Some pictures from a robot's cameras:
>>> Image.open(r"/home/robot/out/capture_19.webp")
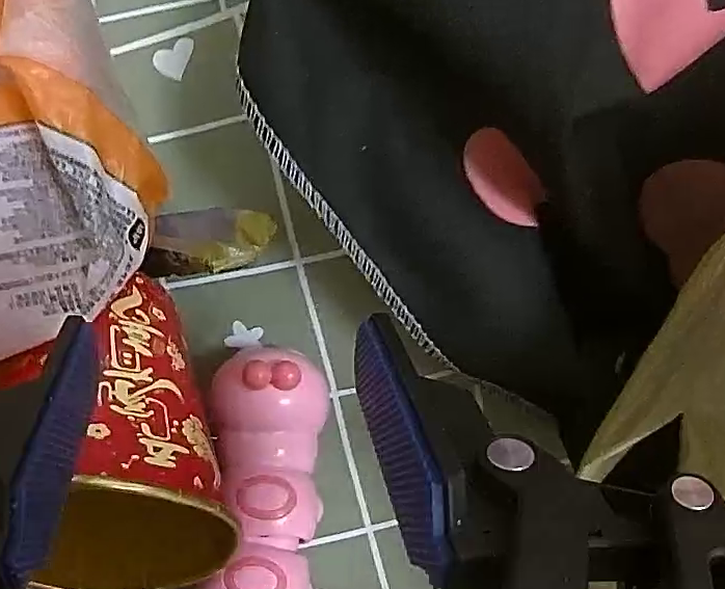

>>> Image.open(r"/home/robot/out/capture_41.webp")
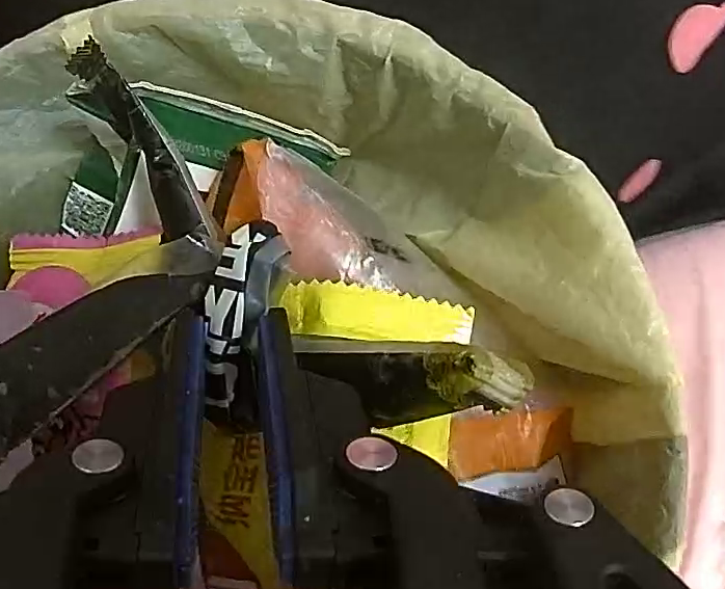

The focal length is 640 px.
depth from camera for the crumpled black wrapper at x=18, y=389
That's 0.09 meters.

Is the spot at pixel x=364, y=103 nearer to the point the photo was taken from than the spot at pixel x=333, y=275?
No.

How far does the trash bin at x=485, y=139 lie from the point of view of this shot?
0.15 meters from the camera.

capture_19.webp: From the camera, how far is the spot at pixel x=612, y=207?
It's roughly 0.20 meters from the lens.

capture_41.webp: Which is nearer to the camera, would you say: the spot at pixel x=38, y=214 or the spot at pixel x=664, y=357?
The spot at pixel x=664, y=357, it seems.

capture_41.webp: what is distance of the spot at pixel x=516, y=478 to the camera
0.15 meters or so.

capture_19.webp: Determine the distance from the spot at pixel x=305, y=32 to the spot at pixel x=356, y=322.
approx 0.10 meters

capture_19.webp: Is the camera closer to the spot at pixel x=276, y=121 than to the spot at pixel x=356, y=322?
Yes.

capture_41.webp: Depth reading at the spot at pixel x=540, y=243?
It's about 0.15 meters away.

